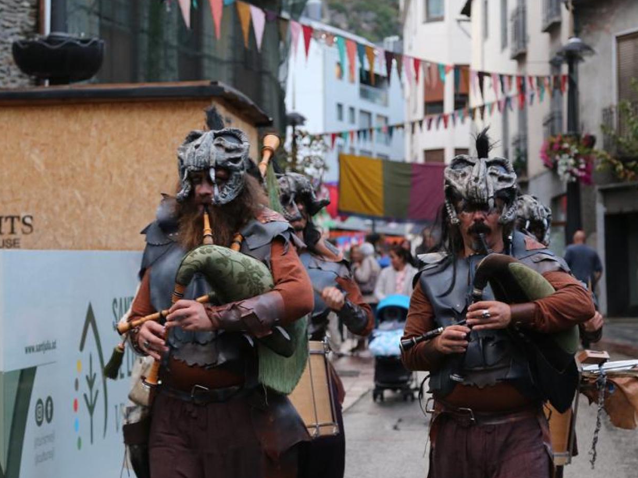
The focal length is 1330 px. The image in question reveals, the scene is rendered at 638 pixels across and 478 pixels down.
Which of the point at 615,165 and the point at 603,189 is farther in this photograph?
the point at 603,189

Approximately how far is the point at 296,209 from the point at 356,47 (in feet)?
36.8

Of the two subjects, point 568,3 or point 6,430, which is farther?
point 568,3

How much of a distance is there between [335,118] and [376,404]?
208 feet

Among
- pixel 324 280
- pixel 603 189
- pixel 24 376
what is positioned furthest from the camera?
pixel 603 189

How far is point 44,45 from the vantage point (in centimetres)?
1080

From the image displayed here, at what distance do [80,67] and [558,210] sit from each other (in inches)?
1026

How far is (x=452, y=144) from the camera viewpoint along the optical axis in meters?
58.5

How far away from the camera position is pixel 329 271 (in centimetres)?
715

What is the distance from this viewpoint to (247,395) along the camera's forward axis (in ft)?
16.2

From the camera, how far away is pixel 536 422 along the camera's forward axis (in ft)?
16.5

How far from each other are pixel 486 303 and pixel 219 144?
116cm

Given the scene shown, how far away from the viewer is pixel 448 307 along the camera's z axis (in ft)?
16.8

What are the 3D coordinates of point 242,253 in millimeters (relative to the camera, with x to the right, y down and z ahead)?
(-282, 54, 4940)

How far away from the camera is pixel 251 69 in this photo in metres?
27.2

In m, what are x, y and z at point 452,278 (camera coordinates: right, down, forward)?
(0.52, 0.15, 5.19)

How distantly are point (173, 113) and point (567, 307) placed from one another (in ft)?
18.1

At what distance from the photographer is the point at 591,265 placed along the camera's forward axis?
1842 centimetres

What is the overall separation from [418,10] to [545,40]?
25281mm

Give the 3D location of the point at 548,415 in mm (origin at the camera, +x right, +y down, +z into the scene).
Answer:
(1081, 831, 6289)

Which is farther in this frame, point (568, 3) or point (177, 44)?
point (568, 3)

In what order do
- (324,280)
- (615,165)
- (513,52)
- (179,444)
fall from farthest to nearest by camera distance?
(513,52), (615,165), (324,280), (179,444)

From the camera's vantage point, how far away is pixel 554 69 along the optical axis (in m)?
34.4
